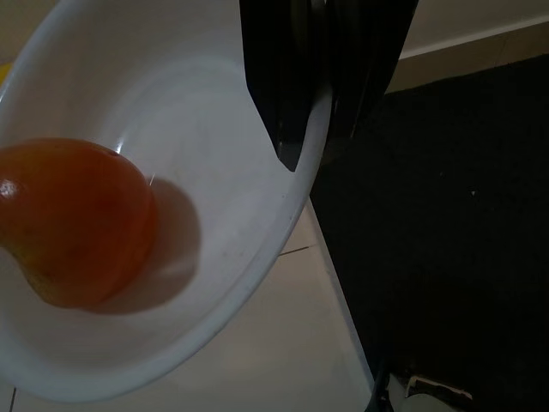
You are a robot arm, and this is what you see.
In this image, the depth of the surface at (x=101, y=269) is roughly 12 cm.
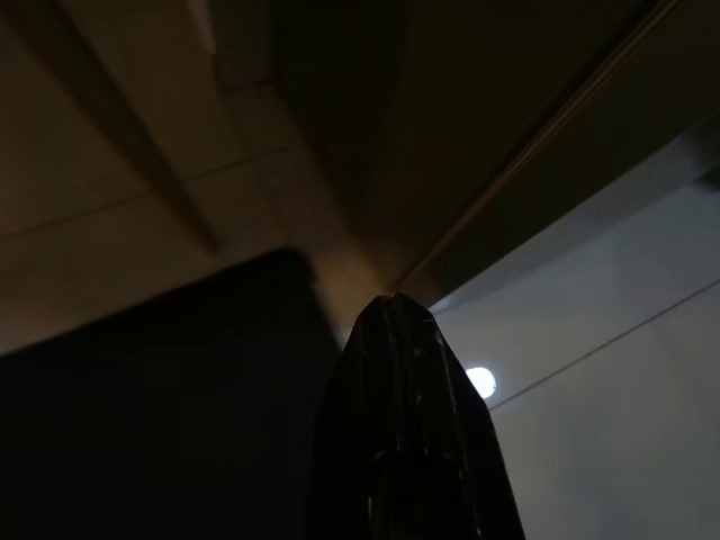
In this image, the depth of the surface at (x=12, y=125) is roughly 86 cm.
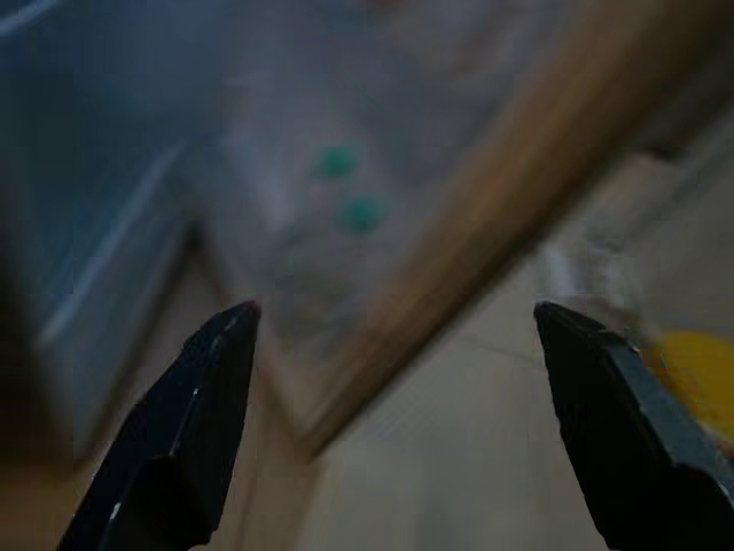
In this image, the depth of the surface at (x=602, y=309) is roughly 92 cm.
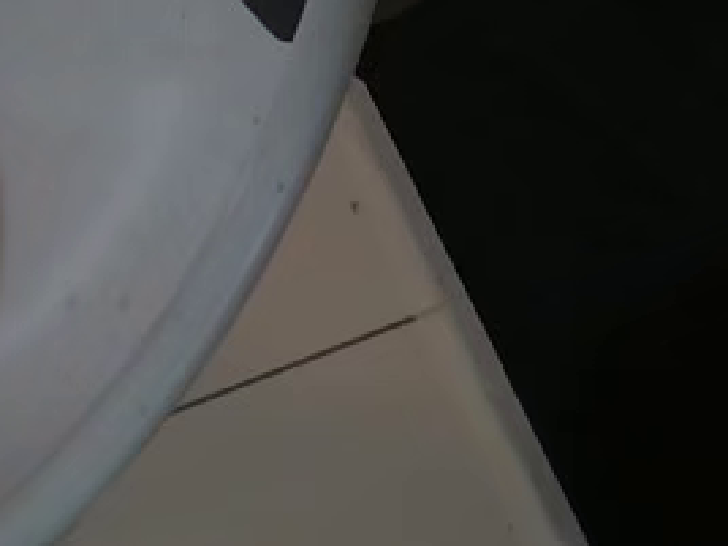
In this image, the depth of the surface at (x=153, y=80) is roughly 13 cm.
